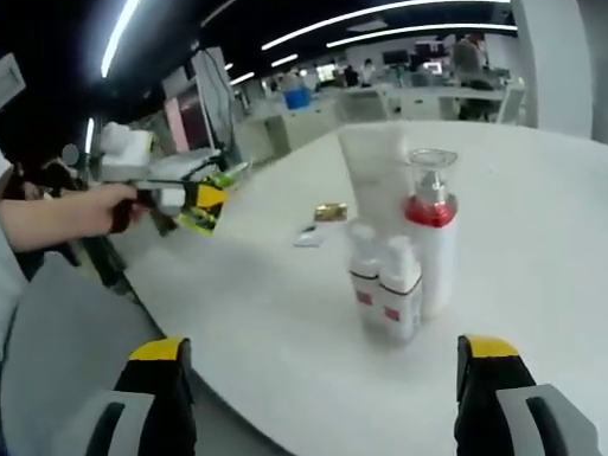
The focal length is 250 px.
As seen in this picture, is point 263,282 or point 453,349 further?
point 263,282

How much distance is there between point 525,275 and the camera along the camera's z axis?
0.22m

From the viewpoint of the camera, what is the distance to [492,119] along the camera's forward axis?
224.8 cm

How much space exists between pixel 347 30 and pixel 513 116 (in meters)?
4.42

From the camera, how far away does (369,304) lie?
216 millimetres

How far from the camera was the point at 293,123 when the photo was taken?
9.435 ft

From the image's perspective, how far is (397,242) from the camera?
0.17 metres

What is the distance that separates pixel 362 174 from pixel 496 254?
0.23m

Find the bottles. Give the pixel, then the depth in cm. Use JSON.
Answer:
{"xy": [404, 258], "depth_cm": 16.6}

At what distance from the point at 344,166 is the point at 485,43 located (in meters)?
5.20

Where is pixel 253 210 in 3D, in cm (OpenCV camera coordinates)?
(-12.3, -4.3, 59.4)

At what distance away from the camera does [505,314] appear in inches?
7.55

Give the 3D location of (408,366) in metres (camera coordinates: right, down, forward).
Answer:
(0.095, 0.130, 0.194)

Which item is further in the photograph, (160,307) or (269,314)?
(160,307)

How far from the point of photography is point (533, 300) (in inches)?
7.27

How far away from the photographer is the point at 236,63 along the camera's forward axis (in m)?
4.56

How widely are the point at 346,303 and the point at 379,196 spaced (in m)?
0.14

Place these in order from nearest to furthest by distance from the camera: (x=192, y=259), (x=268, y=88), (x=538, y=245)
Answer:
(x=538, y=245) → (x=192, y=259) → (x=268, y=88)
